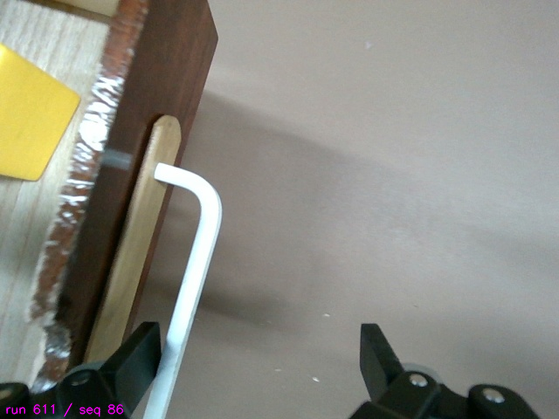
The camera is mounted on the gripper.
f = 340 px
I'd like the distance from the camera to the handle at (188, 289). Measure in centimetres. 14.5cm
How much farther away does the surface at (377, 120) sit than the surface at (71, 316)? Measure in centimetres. 17.2cm
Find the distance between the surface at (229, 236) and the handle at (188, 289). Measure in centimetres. 14.7cm
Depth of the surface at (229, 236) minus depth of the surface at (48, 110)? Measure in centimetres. 10.5cm
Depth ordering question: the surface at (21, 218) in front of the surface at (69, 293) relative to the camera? no
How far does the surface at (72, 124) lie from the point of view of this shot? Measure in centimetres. 20.5cm
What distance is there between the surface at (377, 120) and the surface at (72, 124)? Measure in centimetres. 23.1cm
